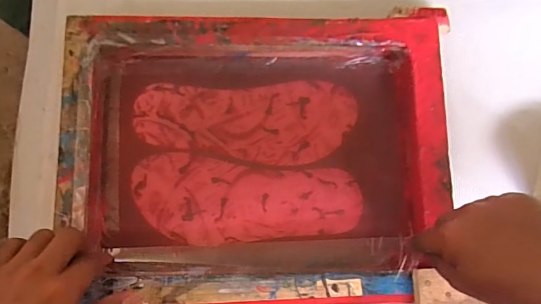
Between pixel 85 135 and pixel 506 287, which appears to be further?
pixel 85 135

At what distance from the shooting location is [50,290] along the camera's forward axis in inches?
12.84

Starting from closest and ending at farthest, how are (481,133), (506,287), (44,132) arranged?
(506,287) → (44,132) → (481,133)

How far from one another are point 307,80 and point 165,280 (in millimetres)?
272

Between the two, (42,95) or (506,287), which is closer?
(506,287)

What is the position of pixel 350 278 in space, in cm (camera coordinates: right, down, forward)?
(8.1, 12.9, 42.3)

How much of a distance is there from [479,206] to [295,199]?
0.599 feet

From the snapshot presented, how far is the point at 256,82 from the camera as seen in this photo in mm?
491

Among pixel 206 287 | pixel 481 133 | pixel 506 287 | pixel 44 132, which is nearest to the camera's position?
pixel 506 287

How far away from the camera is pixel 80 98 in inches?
17.03

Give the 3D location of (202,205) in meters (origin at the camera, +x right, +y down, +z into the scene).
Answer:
(-0.076, 0.059, 0.454)

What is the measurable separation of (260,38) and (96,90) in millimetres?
187

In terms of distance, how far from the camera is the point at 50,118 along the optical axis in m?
0.464

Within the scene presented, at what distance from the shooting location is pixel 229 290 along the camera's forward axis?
41.2 centimetres

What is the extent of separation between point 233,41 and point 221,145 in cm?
11.4

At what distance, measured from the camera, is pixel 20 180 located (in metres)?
0.452

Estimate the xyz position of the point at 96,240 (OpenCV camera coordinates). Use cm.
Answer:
(-18.4, 9.4, 42.8)

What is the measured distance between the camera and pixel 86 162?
0.420m

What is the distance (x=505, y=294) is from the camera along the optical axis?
1.081 ft

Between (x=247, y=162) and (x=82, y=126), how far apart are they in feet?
0.591

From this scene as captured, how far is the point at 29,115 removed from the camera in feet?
1.532

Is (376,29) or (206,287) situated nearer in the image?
(206,287)

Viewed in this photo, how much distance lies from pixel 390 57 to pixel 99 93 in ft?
1.106
